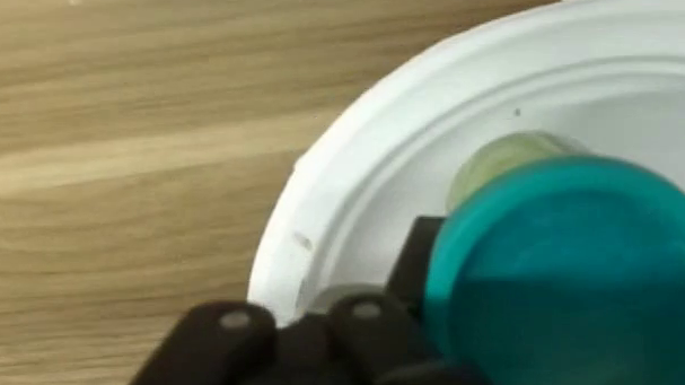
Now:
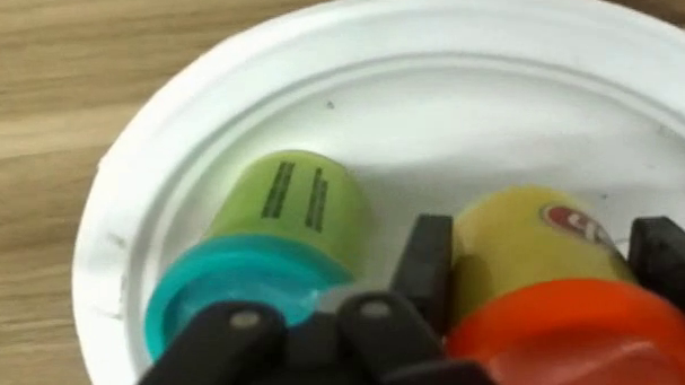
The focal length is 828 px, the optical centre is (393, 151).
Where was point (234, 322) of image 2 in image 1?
on the gripper
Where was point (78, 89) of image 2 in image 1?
[258, 98]
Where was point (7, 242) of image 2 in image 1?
[169, 254]
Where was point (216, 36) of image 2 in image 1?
[397, 43]
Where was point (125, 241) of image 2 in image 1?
[306, 242]
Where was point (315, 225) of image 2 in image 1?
hidden
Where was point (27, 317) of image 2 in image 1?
hidden
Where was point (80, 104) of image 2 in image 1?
[259, 113]
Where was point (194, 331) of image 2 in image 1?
on the gripper
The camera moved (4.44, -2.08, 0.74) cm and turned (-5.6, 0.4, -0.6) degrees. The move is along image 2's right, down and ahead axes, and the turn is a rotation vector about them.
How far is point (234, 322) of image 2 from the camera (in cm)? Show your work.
Same point in image 1: it moves with the camera, so can't triangulate
Depth ~ 11.9 cm
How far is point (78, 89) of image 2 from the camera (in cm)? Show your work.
Same point in image 1: (258, 98)
Lens distortion: small
With the camera's turn undone = (258, 98) rotated by (5.6, -0.4, 0.6) degrees = (252, 14)
Shift in x = 252 - 78 = 174 px
Pixels from centre = 252 - 393 = -141 px
Depth = (focal length * move right - pixels from centre * move ahead) / shift = (828 * 4.44 - (-141) * 0.74) / 174 = (3676.32 - (-104.34)) / 174 = 3780.66 / 174 = 21.7 cm
